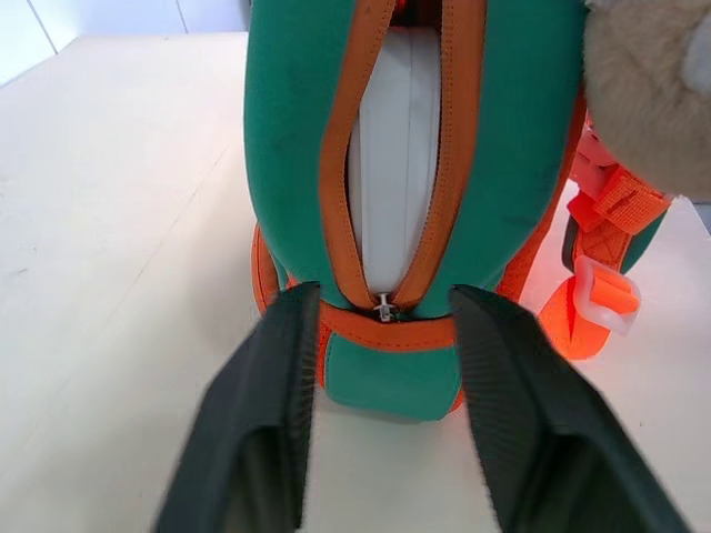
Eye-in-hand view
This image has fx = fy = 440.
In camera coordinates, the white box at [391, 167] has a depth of 107 millimetres.
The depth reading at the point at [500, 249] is 117 millimetres.
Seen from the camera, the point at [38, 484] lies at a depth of 203 millimetres.
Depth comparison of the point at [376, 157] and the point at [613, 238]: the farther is the point at [613, 238].
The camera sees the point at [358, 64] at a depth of 92 millimetres.
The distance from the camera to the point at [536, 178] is 106 millimetres.
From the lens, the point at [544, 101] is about 98 millimetres away.
